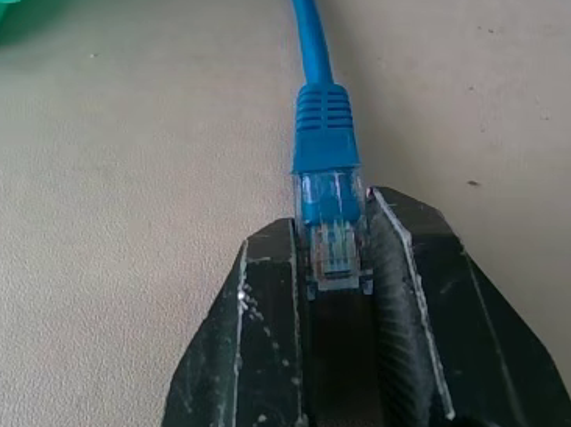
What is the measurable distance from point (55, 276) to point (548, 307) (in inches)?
3.18

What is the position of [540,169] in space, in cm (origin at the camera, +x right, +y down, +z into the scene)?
(4.4, -0.8, 10.7)

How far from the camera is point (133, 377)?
95 millimetres

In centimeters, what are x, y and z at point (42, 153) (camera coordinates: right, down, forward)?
(-4.9, -1.2, 12.4)

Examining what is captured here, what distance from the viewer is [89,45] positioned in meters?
0.140

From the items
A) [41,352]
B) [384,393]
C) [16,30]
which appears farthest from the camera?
[16,30]

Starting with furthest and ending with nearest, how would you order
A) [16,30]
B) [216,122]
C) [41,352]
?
[16,30] → [216,122] → [41,352]

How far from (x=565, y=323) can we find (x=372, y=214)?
32 millimetres

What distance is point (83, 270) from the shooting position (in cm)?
10.8

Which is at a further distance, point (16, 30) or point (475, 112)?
point (16, 30)

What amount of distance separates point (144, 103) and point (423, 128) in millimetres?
57

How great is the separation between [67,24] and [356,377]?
108 millimetres

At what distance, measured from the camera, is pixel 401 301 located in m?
0.073

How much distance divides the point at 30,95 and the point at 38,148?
0.016 metres

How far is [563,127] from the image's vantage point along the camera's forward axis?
112 mm

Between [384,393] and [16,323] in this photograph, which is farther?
[16,323]

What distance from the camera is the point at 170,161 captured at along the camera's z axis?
11.8 cm

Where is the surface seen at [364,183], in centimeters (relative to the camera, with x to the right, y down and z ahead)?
(1.4, -0.5, 10.9)

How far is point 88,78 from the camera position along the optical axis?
0.134 m

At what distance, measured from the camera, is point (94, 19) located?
0.145 m

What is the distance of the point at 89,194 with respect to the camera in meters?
0.117

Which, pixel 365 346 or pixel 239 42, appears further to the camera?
pixel 239 42
